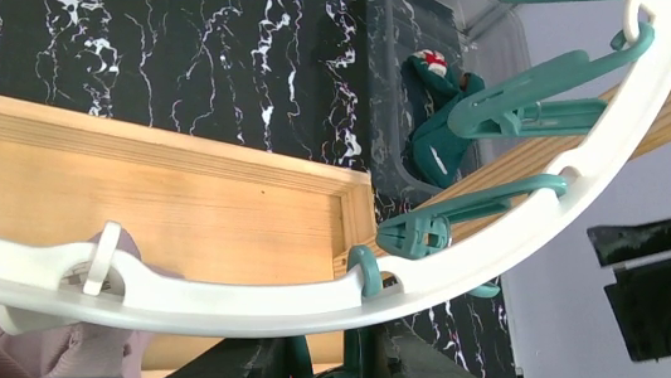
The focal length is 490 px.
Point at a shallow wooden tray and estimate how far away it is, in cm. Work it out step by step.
Location: (27, 173)
Opposite edges: (136, 242), (159, 130)
Span in the image = √((159 - 136)² + (242 - 130)²) = 114 px
True span ≈ 10.8 cm
Depth = focal length × true span / span in the image = 490 × 10.8 / 114 = 46.4 cm
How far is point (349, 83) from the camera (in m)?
0.692
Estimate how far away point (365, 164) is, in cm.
66.2
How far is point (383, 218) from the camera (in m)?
0.652
